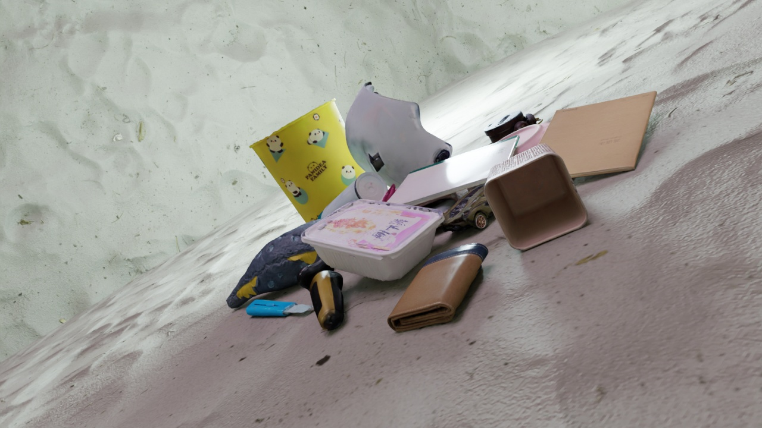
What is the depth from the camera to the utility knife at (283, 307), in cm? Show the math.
Opposite edges: (246, 308), (312, 308)
Actual span across the line of sight ≈ 10.6 cm
Span in the image = 312 - 246 = 66 px
Focal length ≈ 550 px
Distance = focal length · actual span / span in the image = 550 · 10.6 / 66 = 88.3 cm
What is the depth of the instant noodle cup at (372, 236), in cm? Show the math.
Opposite edges: (304, 231), (431, 249)
Actual span across the line of sight ≈ 17.9 cm
Span in the image = √((431 - 304)² + (249 - 231)²) = 128 px
Distance = focal length · actual span / span in the image = 550 · 17.9 / 128 = 76.9 cm
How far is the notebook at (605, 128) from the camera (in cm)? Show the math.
Opposite edges: (540, 143), (649, 121)
Actual span across the line of sight ≈ 15.7 cm
Span in the image = √((649 - 540)² + (143 - 121)²) = 111 px
Distance = focal length · actual span / span in the image = 550 · 15.7 / 111 = 77.8 cm
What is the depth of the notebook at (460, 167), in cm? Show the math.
Opposite edges: (389, 198), (514, 153)
Actual span across the line of sight ≈ 21.3 cm
Span in the image = √((514 - 389)² + (198 - 153)²) = 133 px
Distance = focal length · actual span / span in the image = 550 · 21.3 / 133 = 88.1 cm
